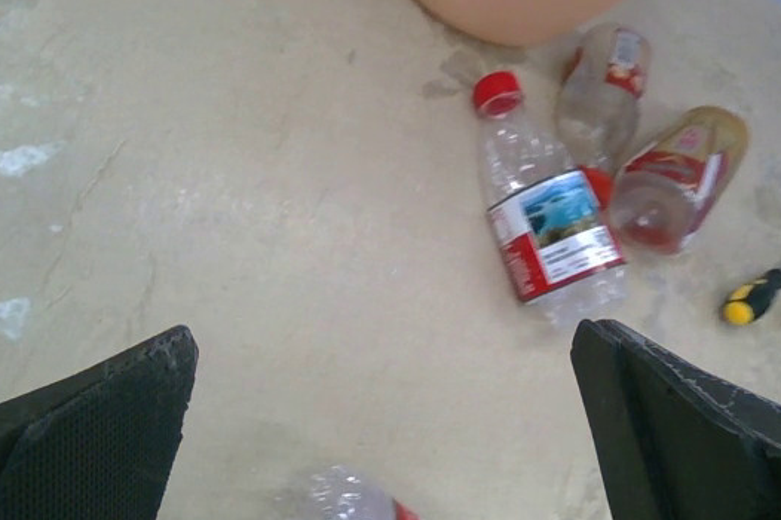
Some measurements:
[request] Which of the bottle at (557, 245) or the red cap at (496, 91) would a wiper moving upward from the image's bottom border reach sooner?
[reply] The bottle
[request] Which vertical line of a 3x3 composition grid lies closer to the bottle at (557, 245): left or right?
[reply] Right
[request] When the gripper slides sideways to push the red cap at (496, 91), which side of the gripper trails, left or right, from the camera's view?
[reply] Left
